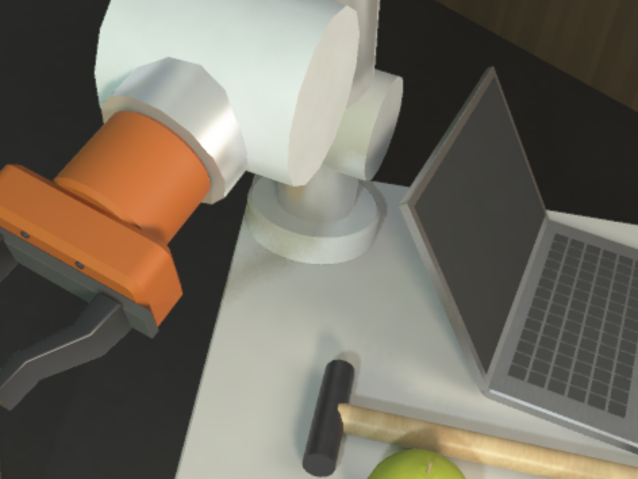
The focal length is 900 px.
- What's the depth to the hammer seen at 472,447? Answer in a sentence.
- I'd estimate 73.3 cm.
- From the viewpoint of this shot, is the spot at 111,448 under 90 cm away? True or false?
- False
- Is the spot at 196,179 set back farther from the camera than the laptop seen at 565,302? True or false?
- False
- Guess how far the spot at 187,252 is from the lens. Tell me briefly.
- Around 243.2 cm.
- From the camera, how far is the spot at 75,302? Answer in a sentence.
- I'd estimate 221.4 cm.
